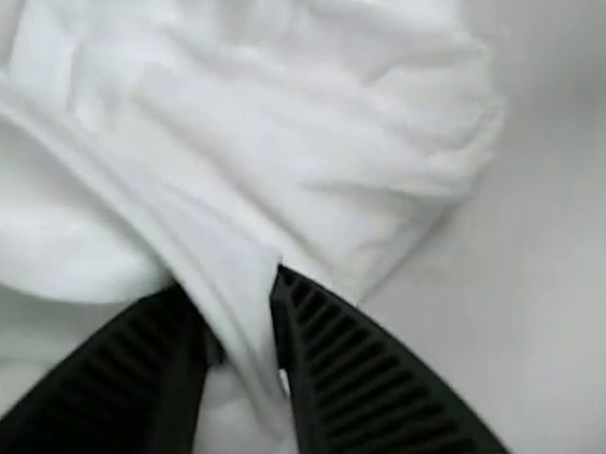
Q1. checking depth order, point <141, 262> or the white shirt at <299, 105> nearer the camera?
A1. Point <141, 262>.

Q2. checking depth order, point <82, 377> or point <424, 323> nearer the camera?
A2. Point <82, 377>.

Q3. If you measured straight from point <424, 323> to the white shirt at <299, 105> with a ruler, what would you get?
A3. Roughly 3.1 inches.

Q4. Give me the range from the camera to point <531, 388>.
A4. Roughly 8.7 inches.

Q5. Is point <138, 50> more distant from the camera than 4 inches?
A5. Yes.

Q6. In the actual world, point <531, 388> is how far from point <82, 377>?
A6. Roughly 6.2 inches.

